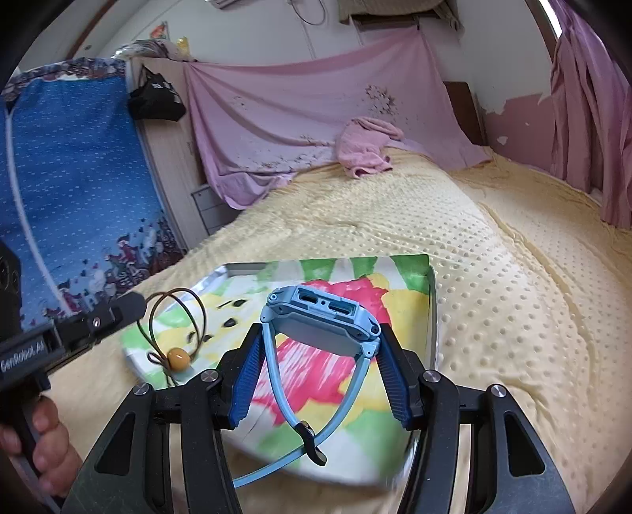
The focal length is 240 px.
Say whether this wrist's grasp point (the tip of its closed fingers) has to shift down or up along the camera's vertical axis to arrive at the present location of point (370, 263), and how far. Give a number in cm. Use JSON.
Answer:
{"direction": "up", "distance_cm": 4.1}

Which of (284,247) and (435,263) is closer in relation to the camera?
(435,263)

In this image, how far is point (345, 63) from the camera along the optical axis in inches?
45.73

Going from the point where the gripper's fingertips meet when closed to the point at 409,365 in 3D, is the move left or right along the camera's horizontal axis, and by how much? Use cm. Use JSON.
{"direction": "right", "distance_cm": 3.4}

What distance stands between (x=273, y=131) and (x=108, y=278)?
118.1 cm

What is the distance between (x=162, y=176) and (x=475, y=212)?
4.854ft

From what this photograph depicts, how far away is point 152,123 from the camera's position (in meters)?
0.992

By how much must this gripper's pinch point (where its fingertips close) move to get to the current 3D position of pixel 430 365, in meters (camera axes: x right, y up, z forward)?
(0.086, -0.040, 0.033)

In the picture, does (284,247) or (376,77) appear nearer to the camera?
(284,247)

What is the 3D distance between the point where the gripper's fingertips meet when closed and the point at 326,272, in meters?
0.207

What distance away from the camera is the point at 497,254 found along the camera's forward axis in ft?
0.987

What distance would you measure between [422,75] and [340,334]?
1719 millimetres

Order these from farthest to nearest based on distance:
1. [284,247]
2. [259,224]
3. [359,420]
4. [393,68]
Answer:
[393,68] → [259,224] → [284,247] → [359,420]

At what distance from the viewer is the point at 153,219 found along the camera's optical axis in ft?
3.266

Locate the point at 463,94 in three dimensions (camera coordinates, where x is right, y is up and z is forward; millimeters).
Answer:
(956, 1123, 1066)

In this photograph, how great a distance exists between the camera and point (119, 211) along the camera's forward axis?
0.794 meters

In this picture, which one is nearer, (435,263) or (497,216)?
(435,263)

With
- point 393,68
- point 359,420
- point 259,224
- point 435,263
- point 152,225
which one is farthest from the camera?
point 393,68

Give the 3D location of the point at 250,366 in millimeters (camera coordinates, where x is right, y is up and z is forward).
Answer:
(-27, -40, 90)

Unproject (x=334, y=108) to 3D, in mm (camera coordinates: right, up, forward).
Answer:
(105, 980, 1278)

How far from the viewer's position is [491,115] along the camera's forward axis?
100.0 centimetres

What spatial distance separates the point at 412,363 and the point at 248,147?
58.78 inches

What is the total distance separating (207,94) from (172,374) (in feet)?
5.905

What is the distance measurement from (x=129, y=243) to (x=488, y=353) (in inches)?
47.67

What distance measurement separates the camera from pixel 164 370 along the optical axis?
0.769 ft

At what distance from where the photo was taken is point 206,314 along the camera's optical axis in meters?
0.339

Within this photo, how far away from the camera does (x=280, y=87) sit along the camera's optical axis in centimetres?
126.7
